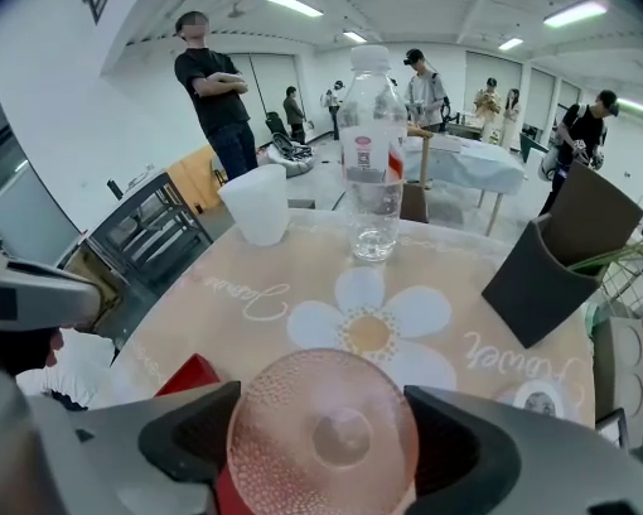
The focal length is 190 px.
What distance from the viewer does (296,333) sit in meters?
0.187

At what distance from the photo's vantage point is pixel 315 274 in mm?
247

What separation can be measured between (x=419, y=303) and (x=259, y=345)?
0.588 ft

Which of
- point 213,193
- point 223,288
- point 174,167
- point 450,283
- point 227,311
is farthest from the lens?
point 213,193

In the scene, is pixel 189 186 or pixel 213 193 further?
pixel 213 193

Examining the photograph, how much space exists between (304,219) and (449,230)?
24.6 centimetres

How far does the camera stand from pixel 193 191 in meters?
2.429

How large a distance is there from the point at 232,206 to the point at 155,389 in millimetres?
281

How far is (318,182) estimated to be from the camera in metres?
2.864

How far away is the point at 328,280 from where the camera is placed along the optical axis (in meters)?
0.235

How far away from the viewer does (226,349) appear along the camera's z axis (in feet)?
0.613

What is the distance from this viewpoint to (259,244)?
319 millimetres

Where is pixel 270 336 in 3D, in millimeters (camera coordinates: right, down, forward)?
(-56, 84, 190)

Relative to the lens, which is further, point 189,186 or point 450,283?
point 189,186

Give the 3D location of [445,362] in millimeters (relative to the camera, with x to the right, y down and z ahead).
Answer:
(113, 90, 135)

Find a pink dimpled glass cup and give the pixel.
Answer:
(324, 447)

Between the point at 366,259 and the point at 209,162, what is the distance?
3.209m

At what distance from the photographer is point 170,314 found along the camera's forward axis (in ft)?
0.793
